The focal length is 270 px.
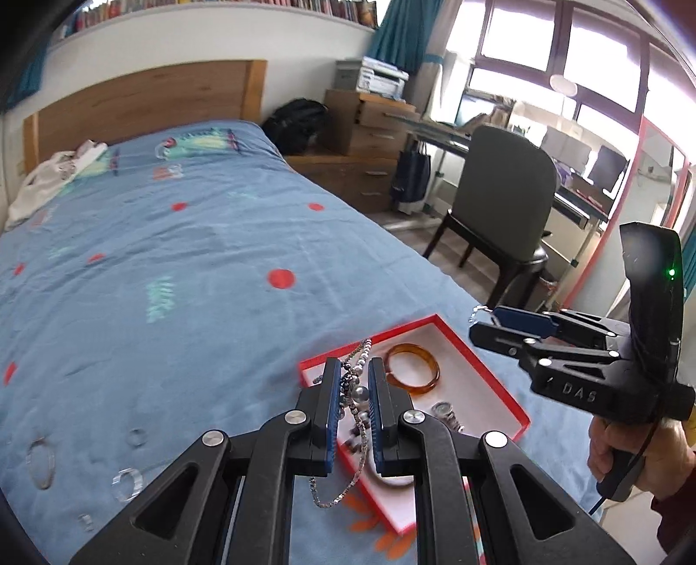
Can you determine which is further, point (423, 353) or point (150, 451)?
point (423, 353)

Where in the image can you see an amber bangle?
(413,370)

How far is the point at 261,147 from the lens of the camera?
101.4 centimetres

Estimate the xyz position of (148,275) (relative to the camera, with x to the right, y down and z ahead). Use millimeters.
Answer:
(-342, -35, 350)

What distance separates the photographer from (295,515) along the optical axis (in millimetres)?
173

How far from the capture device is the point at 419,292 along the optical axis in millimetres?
446

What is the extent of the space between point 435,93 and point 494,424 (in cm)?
194.5

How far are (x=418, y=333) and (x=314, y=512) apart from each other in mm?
257

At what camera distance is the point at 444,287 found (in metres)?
0.489

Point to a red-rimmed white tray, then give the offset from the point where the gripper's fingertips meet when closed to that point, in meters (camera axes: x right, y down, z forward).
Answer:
(478, 360), offset (0.159, 0.048, 0.178)

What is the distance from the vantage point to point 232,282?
0.382m

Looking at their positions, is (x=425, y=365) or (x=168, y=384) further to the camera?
(x=425, y=365)

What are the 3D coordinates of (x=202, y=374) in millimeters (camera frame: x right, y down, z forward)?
(-171, 89, 260)

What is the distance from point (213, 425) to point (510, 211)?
3.307 ft

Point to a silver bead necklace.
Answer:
[355,408]

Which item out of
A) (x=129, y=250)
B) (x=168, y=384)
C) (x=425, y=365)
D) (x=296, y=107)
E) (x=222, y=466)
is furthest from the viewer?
(x=296, y=107)

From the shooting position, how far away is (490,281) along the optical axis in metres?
1.489

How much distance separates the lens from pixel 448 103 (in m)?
1.437

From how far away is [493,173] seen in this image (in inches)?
31.44

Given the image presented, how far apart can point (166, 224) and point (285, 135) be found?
3.453ft
